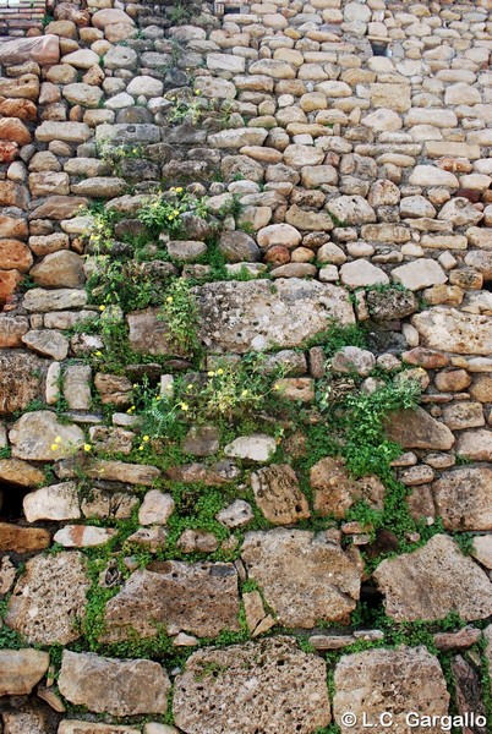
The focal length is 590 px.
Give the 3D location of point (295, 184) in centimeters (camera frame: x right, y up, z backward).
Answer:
(32, 117, -379)

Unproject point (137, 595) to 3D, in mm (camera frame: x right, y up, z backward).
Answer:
(-493, -1040, -2709)

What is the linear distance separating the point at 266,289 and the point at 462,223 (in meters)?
1.41

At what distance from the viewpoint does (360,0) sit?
4520mm

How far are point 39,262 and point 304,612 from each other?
2.38 meters

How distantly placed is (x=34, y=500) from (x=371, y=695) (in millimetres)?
1796

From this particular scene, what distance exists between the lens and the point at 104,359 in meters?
3.17

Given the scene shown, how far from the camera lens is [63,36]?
4043mm

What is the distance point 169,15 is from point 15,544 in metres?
3.71

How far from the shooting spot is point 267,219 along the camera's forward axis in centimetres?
362

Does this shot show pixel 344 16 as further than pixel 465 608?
Yes

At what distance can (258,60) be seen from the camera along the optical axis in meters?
4.18

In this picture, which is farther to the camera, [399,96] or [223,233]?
[399,96]

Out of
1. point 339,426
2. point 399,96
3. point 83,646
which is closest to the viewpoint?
point 83,646

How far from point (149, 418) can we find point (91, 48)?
2.72m

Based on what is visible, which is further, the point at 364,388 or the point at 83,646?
the point at 364,388

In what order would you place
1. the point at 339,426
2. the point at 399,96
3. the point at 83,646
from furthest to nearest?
1. the point at 399,96
2. the point at 339,426
3. the point at 83,646

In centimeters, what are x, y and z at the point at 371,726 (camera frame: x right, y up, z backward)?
(54, -156, -258)

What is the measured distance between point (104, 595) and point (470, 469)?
1962 mm

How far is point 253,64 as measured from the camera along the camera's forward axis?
163 inches

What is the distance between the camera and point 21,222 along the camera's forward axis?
11.4ft

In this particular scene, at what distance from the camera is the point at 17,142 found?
12.2 ft

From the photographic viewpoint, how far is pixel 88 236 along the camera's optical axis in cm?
347
